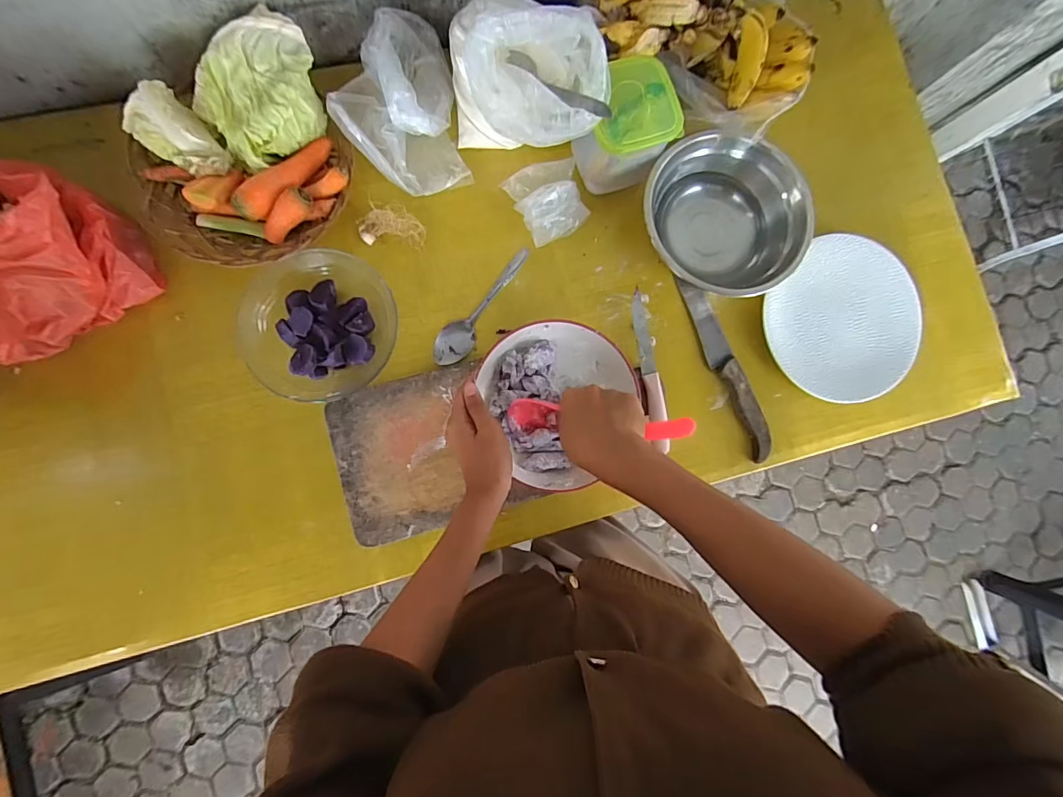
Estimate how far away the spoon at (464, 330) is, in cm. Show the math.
Edges: (529, 254), (432, 351)
Actual size parallel to the image plane ≈ 16.0 cm
Apparent size = √((529 - 432)² + (351 - 254)²) = 137 px
Focal length ≈ 480 px
Depth = focal length · actual size / apparent size = 480 · 16.0 / 137 = 56.1 cm
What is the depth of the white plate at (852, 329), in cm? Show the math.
Edges: (842, 233), (842, 404)
Actual size parallel to the image plane ≈ 21.1 cm
Apparent size = 404 - 233 = 171 px
Depth = focal length · actual size / apparent size = 480 · 21.1 / 171 = 59.2 cm
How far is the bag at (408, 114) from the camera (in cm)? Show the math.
Edges: (377, 9), (417, 197)
Actual size parallel to the image plane ≈ 21.3 cm
Apparent size = √((417 - 377)² + (197 - 9)²) = 192 px
Depth = focal length · actual size / apparent size = 480 · 21.3 / 192 = 53.2 cm
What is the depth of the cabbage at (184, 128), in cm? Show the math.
Edges: (131, 92), (222, 175)
Actual size parallel to the image plane ≈ 12.4 cm
Apparent size = √((222 - 131)² + (175 - 92)²) = 123 px
Depth = focal length · actual size / apparent size = 480 · 12.4 / 123 = 48.4 cm
